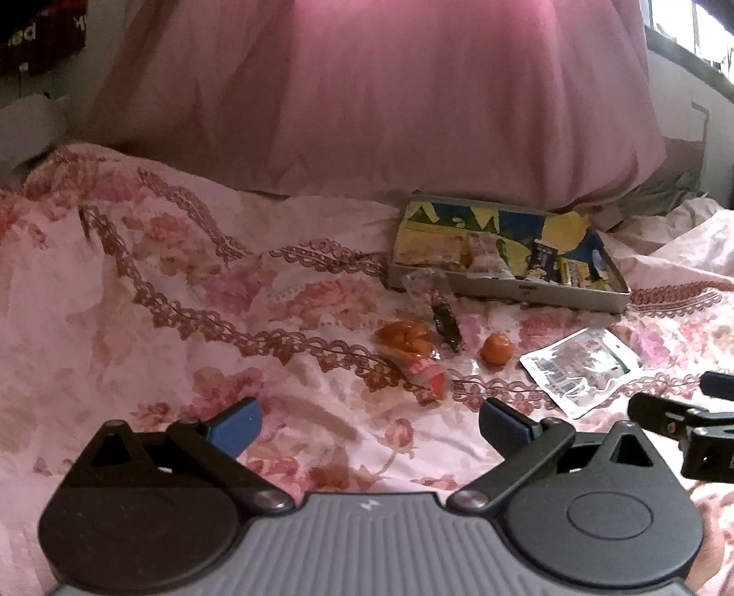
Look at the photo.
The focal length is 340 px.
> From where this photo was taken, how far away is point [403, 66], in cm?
Roughly 58.0 centimeters.
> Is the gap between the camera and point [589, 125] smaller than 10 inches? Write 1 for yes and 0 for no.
0
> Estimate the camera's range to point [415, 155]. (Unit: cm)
Roughly 68.9 centimeters.
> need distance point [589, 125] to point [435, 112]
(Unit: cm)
Roughly 33.5 centimeters.
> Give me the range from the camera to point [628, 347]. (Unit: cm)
Roughly 34.8 centimeters.
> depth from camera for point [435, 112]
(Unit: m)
Roughly 0.634 meters.
